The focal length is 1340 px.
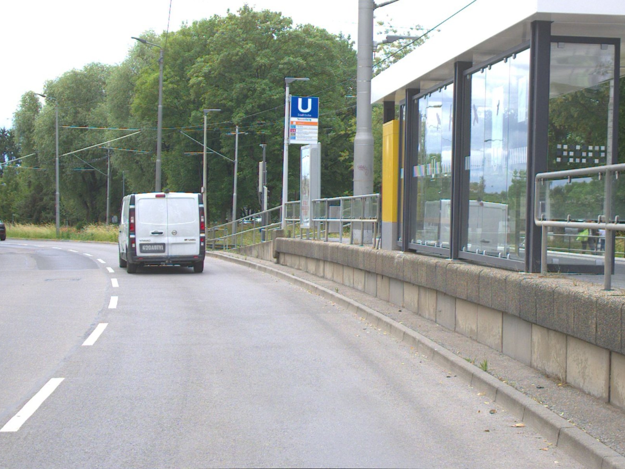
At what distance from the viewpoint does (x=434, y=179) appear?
724 inches

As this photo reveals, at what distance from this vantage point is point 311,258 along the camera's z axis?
101 feet

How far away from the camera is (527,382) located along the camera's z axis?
36.2 feet

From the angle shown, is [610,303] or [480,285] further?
[480,285]

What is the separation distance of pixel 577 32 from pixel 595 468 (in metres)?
5.76

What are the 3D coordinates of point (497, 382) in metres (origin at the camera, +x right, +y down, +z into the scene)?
(1.55, 1.23, 11.22)

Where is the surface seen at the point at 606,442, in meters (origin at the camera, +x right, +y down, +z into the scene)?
(1.79, 1.26, 8.18)

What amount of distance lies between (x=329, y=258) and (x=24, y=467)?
63.7 ft

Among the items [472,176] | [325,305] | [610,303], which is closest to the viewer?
[610,303]

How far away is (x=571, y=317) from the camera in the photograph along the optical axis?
1024 centimetres

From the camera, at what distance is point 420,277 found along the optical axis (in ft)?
57.9

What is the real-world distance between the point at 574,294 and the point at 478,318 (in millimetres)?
4325

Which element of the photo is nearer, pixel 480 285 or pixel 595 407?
pixel 595 407

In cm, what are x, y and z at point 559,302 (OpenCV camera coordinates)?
(195, 54, 1062)

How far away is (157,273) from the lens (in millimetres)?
32001

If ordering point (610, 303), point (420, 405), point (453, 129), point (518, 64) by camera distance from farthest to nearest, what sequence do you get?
point (453, 129) → point (518, 64) → point (420, 405) → point (610, 303)

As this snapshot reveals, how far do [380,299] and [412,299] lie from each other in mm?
2212

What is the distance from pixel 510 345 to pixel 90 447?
210 inches

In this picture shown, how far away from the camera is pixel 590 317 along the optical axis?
957 centimetres

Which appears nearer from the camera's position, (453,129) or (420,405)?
(420,405)

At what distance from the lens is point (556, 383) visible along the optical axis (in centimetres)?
1092

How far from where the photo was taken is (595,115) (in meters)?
51.6

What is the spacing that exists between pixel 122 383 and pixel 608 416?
184 inches
